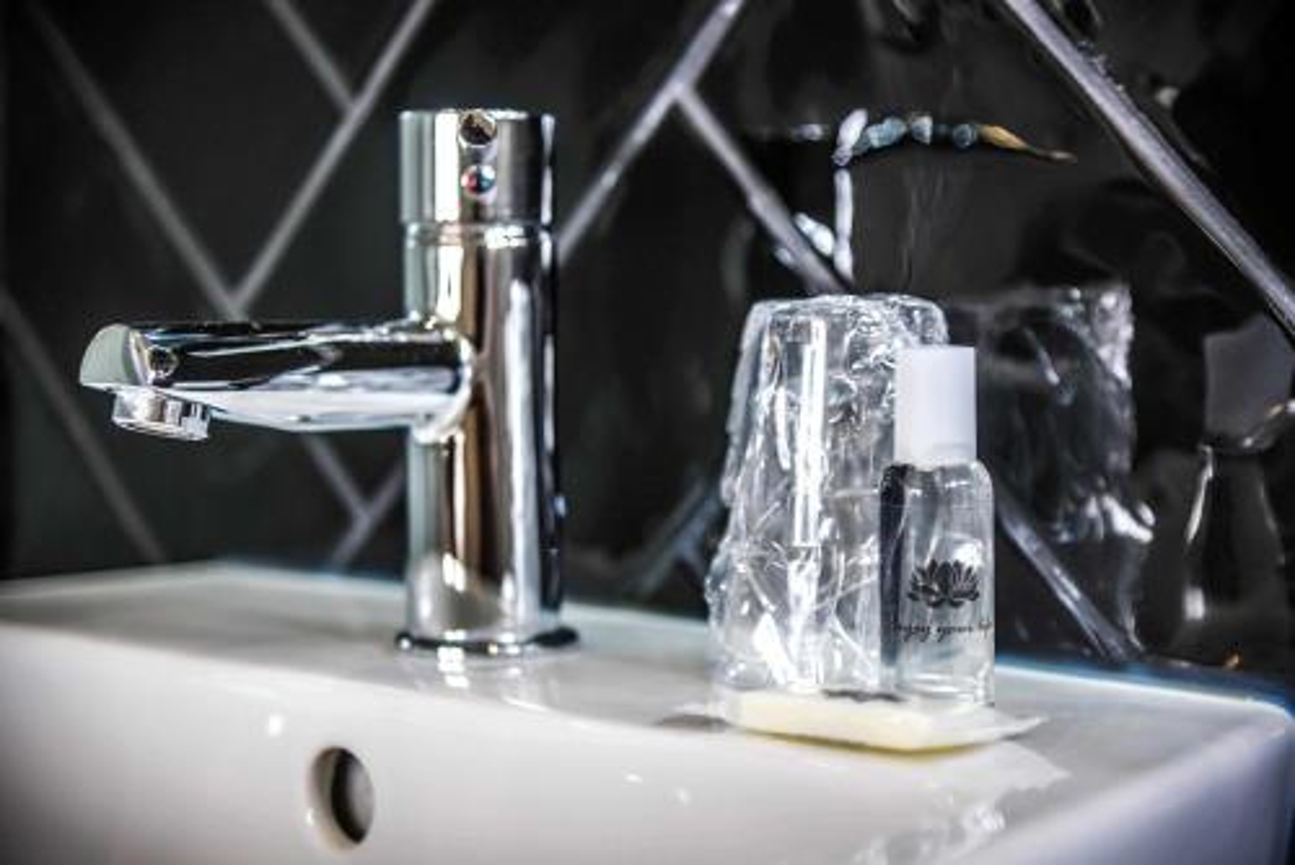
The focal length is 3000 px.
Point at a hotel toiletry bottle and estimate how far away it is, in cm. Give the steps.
Pixel: (938, 534)
Edges: (933, 348), (944, 697)
Apparent span = sqrt((944 - 933)**2 + (697 - 348)**2) = 349 px
Physical span ~ 8.3 cm
Depth = focal length * physical span / apparent span = 3000 * 8.3 / 349 = 71.3 cm
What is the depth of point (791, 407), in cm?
74.7
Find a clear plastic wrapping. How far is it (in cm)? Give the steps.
Pixel: (811, 488)
Edges: (780, 685), (837, 296)
Apparent span = sqrt((837 - 780)**2 + (685 - 296)**2) = 393 px
Physical span ~ 9.7 cm
Depth = focal length * physical span / apparent span = 3000 * 9.7 / 393 = 74.0 cm
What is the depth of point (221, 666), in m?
0.798
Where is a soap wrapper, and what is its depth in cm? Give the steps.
Pixel: (866, 718)
Edges: (708, 708), (1039, 723)
Apparent span = sqrt((1039 - 708)**2 + (723 - 708)**2) = 331 px
Physical span ~ 7.5 cm
Depth = focal length * physical span / apparent span = 3000 * 7.5 / 331 = 68.0 cm
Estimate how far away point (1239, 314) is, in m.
0.738
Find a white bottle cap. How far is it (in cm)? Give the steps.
Pixel: (936, 405)
Edges: (931, 467), (938, 345)
Apparent span = sqrt((938 - 931)**2 + (467 - 345)**2) = 122 px
Physical span ~ 2.9 cm
Depth = focal length * physical span / apparent span = 3000 * 2.9 / 122 = 71.3 cm
